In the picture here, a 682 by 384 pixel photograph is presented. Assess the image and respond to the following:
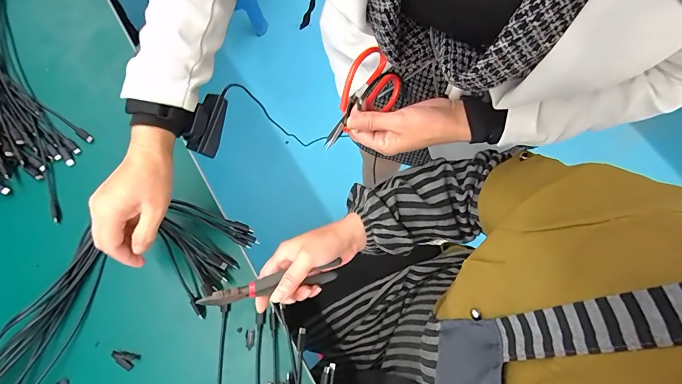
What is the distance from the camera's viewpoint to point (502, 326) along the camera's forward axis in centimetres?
30.9

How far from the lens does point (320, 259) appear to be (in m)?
0.384

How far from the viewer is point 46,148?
51.6 centimetres

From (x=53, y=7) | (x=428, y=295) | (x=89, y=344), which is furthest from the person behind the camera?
(x=53, y=7)

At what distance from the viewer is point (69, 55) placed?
1.883ft

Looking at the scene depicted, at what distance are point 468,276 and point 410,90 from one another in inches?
10.12

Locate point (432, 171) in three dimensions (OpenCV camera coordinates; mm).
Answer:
(113, -25, 444)

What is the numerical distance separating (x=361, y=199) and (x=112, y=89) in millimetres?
430

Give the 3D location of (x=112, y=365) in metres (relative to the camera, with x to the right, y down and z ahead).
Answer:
(-0.274, 0.209, 0.434)

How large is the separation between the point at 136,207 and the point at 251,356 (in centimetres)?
22.3

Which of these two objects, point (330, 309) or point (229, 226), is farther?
point (330, 309)

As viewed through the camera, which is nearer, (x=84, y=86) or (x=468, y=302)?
(x=468, y=302)

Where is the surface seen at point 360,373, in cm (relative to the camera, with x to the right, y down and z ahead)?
(3.1, 28.8, 57.6)

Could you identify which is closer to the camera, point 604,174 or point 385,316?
point 604,174

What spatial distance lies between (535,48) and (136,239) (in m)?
0.394

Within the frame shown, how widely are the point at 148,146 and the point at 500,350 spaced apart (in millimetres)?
378

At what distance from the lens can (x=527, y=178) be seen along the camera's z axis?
0.365m

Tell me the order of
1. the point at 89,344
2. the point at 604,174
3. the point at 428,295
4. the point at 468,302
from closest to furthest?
the point at 604,174
the point at 468,302
the point at 89,344
the point at 428,295

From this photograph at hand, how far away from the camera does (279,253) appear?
1.341ft

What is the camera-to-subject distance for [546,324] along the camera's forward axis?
0.279m

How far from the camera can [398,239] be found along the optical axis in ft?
1.401

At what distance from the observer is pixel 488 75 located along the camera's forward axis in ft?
0.864

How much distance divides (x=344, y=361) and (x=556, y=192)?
1.441 ft
